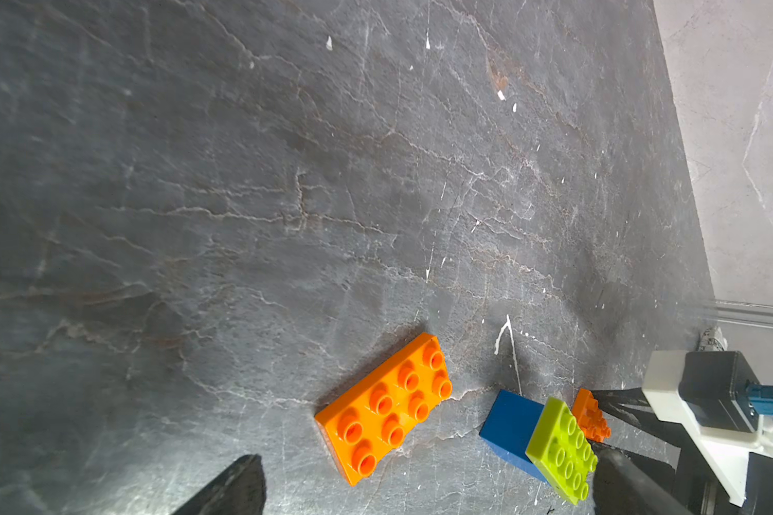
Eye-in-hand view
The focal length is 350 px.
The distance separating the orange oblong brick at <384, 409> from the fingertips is 2 inches.
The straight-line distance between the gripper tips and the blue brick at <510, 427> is 5 inches.
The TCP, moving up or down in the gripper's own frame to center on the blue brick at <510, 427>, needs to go 3 inches down.
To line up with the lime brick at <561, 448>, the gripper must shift right.
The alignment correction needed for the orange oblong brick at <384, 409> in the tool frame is 1 inch to the left and 1 inch down.
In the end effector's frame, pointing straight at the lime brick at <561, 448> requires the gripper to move down.
